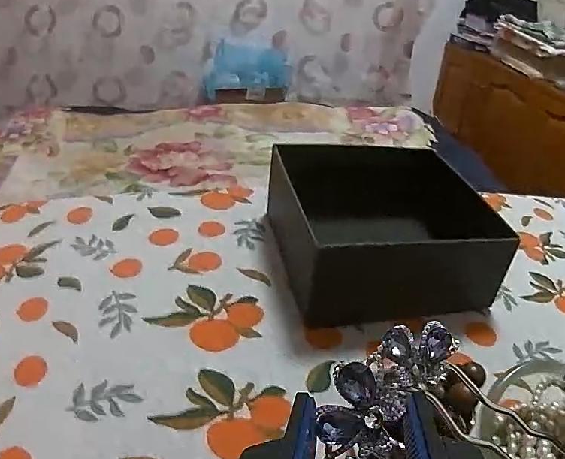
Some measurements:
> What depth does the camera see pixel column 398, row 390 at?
11.9 cm
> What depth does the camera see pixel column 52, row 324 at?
24.2 cm
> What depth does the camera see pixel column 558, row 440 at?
18.0 cm
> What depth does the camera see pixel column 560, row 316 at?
27.5 cm
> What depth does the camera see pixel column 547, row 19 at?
176.7 cm
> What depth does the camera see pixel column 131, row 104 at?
202.1 cm
